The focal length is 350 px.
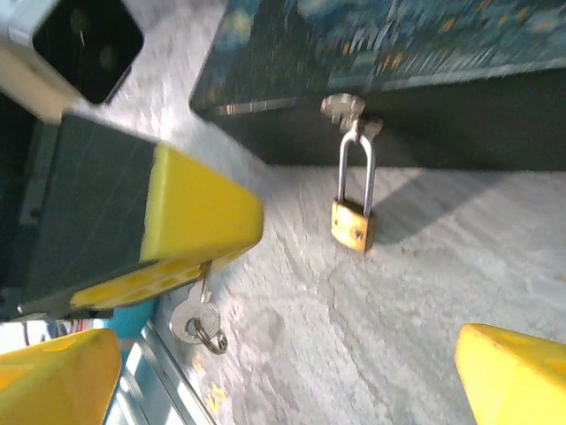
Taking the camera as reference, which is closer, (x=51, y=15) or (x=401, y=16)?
(x=51, y=15)

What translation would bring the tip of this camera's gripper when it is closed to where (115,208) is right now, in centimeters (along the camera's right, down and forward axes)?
(-4.7, -3.7, 0.1)

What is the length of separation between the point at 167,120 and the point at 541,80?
1.286 ft

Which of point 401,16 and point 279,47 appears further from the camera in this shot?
point 279,47

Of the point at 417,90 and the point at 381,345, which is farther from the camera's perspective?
the point at 381,345

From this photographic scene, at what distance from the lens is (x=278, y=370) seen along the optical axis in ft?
0.74

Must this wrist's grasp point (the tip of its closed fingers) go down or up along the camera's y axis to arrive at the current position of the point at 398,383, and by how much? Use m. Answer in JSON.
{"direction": "down", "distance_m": 0.056}

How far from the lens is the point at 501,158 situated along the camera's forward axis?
0.18m

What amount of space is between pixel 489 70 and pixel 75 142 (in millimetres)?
142

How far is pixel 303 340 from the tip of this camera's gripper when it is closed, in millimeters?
138

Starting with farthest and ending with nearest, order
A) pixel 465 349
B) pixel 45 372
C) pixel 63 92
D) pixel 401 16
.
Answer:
pixel 401 16, pixel 63 92, pixel 465 349, pixel 45 372

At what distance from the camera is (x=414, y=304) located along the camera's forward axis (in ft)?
0.63

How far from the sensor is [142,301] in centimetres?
13.2

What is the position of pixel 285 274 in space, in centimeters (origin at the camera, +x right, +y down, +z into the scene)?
(0.1, 4.5, 24.9)

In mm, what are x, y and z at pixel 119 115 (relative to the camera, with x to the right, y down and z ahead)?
(-247, -146, 515)

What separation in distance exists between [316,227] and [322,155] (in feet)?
0.17

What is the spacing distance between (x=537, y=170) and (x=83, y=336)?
0.21 metres

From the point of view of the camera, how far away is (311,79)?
178 millimetres

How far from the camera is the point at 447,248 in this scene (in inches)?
7.62

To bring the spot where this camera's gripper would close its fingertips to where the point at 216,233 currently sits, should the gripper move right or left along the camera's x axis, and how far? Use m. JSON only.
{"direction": "left", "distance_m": 0.021}

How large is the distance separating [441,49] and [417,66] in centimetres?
1.1

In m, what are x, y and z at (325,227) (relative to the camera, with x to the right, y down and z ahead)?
(0.029, 0.011, 0.243)

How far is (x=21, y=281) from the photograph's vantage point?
0.10 m

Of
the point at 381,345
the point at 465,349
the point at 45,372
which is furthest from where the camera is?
the point at 381,345

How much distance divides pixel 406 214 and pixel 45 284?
0.612ft

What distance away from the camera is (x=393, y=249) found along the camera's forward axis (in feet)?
0.69

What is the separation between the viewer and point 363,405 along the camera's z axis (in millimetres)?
189
